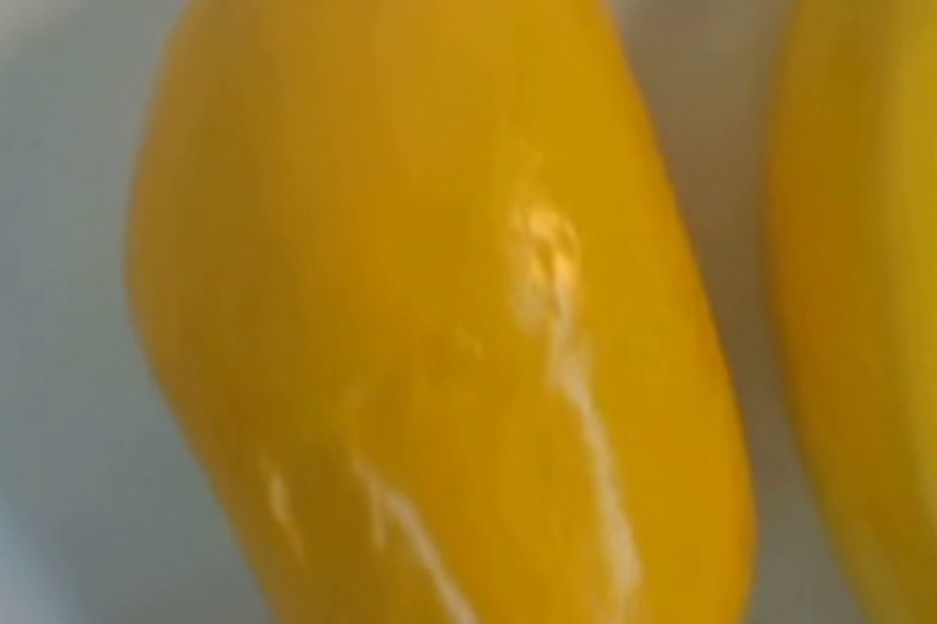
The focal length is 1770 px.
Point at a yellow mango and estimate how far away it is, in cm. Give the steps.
Location: (424, 322)
Opposite edges: (191, 440), (697, 278)
Size in the image = √((697 − 191)² + (440 − 278)²) = 531 px
True size ≈ 5.9 cm
Depth = focal length × true size ÷ size in the image = 1770 × 5.9 ÷ 531 = 19.7 cm
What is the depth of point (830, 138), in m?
0.23
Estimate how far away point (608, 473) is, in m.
0.19
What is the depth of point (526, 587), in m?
0.18
